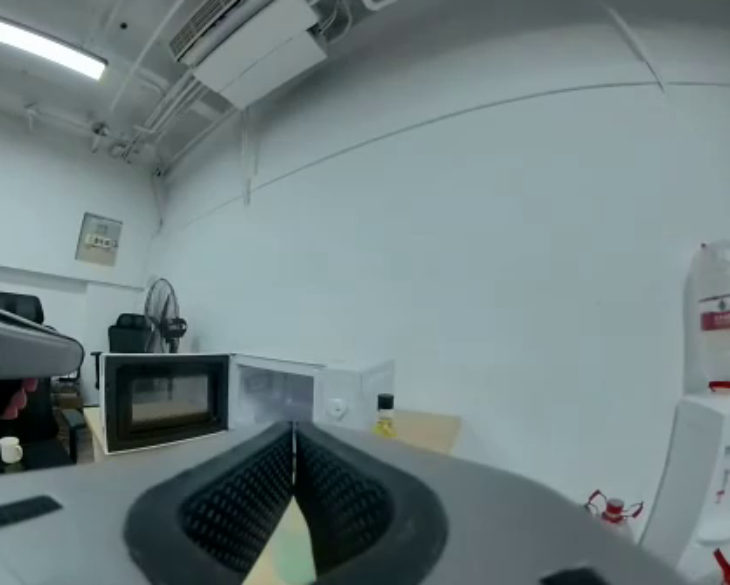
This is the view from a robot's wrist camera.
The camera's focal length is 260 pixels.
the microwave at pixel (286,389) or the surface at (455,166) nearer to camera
microwave at pixel (286,389)

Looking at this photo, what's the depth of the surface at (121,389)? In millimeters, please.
414

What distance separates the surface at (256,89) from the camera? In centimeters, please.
152.1

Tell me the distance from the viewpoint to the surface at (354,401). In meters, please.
0.518

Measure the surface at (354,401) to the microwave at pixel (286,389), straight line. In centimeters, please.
49.2

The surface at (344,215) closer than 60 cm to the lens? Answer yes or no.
No

